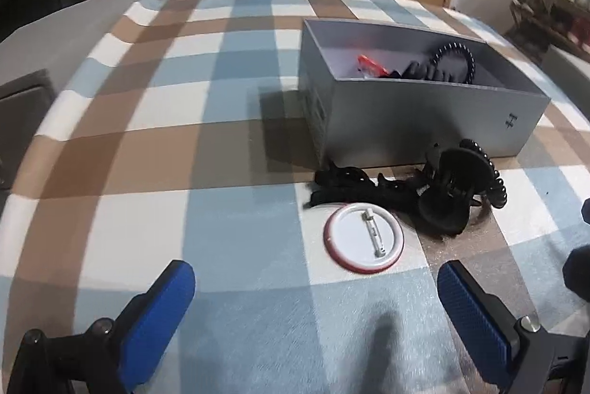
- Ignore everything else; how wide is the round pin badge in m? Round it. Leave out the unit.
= 0.04
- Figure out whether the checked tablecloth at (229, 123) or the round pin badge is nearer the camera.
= round pin badge
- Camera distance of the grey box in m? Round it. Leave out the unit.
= 0.16
